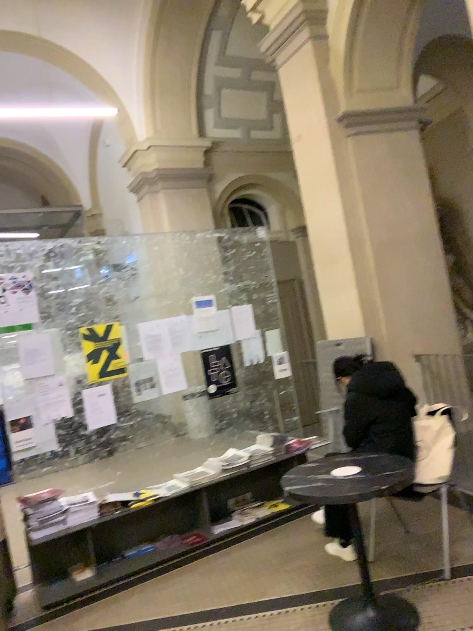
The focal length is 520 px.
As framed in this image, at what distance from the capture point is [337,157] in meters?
4.68

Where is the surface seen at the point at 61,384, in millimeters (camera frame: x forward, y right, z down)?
(3797, -1260, 550)

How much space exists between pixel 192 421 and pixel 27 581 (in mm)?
1571

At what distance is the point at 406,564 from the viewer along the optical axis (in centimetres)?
294

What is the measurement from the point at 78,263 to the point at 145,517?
197cm

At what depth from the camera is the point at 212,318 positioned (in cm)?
443

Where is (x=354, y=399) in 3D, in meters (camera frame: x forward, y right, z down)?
(3.05, 0.69, 0.53)

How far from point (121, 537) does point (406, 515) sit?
6.71ft

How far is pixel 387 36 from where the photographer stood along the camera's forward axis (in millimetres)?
4680

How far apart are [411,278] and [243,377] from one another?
176 centimetres

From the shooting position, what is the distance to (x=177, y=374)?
423 cm

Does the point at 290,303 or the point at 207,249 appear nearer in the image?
the point at 207,249

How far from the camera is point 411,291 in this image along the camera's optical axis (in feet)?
15.5

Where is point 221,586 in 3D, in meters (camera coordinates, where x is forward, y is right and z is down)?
(3.06, -0.08, 1.62)

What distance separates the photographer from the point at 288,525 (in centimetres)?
382

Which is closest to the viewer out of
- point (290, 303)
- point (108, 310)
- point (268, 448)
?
point (108, 310)

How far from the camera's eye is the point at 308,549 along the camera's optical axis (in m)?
3.33

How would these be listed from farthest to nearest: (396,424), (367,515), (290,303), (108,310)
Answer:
(290,303) → (108,310) → (367,515) → (396,424)

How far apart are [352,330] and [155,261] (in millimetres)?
1903

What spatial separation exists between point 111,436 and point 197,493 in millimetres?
800

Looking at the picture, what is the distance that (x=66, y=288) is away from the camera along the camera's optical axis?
3.88 m

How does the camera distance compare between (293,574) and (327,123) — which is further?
(327,123)
